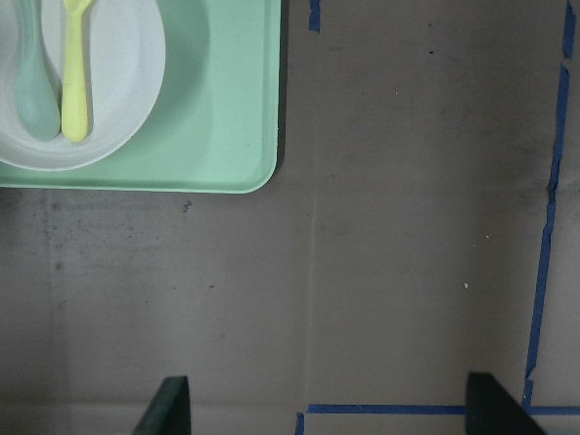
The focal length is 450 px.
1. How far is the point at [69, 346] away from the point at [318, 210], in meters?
0.283 m
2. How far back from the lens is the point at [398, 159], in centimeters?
43.4 cm
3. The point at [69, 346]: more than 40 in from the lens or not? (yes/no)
No
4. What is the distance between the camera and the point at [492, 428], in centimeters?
12.6 cm
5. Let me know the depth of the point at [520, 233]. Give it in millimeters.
448 mm
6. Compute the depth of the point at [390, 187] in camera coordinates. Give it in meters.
0.438 m
